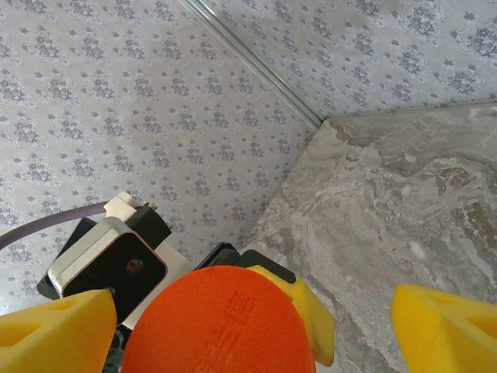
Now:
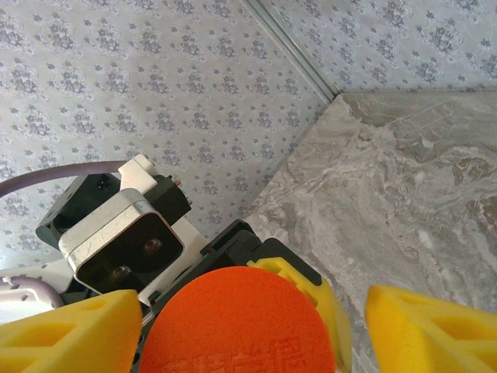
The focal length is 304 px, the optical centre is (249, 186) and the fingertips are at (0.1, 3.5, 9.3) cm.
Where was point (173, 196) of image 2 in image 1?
[151, 220]
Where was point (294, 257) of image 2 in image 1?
[271, 263]
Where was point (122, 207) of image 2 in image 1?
[103, 231]
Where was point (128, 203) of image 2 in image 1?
[108, 228]
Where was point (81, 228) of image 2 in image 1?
[67, 255]
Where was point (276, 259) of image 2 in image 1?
[254, 267]
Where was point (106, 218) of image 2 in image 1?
[90, 242]
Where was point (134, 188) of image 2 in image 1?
[115, 216]
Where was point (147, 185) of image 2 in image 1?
[127, 214]
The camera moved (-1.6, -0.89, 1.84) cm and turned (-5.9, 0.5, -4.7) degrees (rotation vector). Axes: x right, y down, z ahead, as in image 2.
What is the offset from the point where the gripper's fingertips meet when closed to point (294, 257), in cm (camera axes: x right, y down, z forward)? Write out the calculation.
Match in image 1: (271, 263)
Lens distortion: small
Corrected for the turn = (271, 263) rotated by (5.9, -0.5, 4.7) degrees = (263, 232)
Shift in x = 263 - 294 = -31 px
Pixels from centre = 263 - 249 = 14 px
Depth = (focal length * move right - pixels from centre * move ahead) / shift = (304 * (-1.6) - 14 * 1.84) / (-31) = (-486.4 - 25.76) / (-31) = -512.16 / (-31) = 16.5 cm
Right of the camera = (x - centre x) * depth / focal length = (294 - 249) * 16.5 / 304 = 2.4 cm
Down from the camera = (y - centre y) * depth / focal length = (257 - 186) * 16.5 / 304 = 3.9 cm
From the fingertips = (right, down, depth) - fingertips = (2.4, 3.9, 16.5) - (0.1, 3.5, 9.3) = (2.3, 0.4, 7.2) cm
Would the fingertips close on that exact spot? no
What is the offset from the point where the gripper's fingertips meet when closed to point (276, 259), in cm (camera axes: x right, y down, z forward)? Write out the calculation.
Match in image 1: (254, 267)
Lens distortion: small
Corrected for the turn = (254, 267) rotated by (5.9, -0.5, 4.7) degrees = (246, 234)
Shift in x = 246 - 276 = -30 px
Pixels from centre = 246 - 249 = -3 px
Depth = (focal length * move right - pixels from centre * move ahead) / shift = (304 * (-1.6) - (-3) * 1.84) / (-30) = (-486.4 - (-5.52)) / (-30) = -480.88 / (-30) = 16.0 cm
Right of the camera = (x - centre x) * depth / focal length = (276 - 249) * 16.0 / 304 = 1.4 cm
Down from the camera = (y - centre y) * depth / focal length = (259 - 186) * 16.0 / 304 = 3.8 cm
From the fingertips = (right, down, depth) - fingertips = (1.4, 3.8, 16.0) - (0.1, 3.5, 9.3) = (1.3, 0.3, 6.7) cm
Would the fingertips close on that exact spot? no
